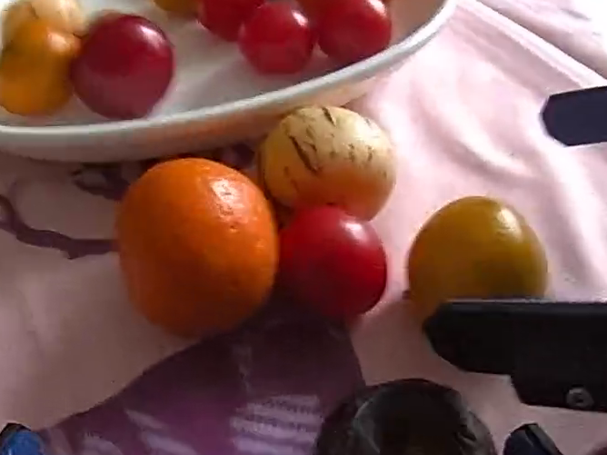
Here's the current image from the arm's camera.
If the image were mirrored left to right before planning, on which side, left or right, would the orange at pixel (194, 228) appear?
right

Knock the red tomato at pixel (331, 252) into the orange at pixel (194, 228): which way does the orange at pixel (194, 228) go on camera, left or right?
left

